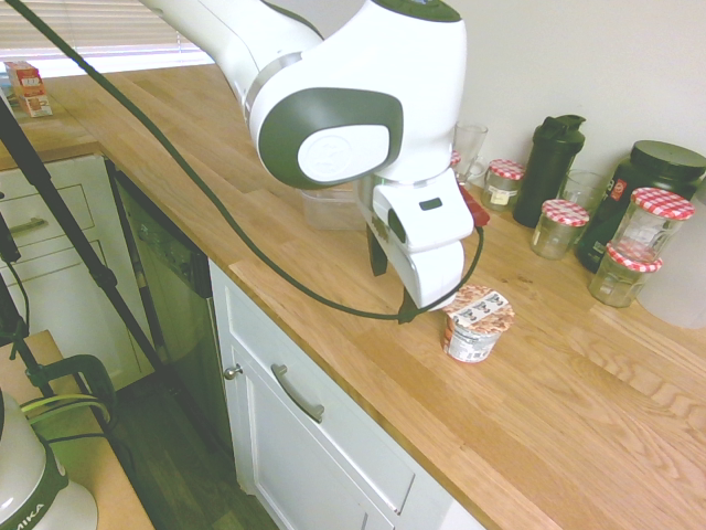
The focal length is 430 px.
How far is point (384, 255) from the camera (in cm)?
56.8
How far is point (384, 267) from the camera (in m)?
0.59
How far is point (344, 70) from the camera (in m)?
0.30
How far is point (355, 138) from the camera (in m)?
0.31
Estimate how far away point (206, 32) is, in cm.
34.1
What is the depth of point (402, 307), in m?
0.51
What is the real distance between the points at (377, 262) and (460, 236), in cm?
20.1
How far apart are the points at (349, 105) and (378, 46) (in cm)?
4.6
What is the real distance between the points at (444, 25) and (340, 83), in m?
0.08
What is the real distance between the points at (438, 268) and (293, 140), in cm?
17.6
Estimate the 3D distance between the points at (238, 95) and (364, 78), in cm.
12.5
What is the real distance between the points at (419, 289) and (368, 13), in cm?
23.0
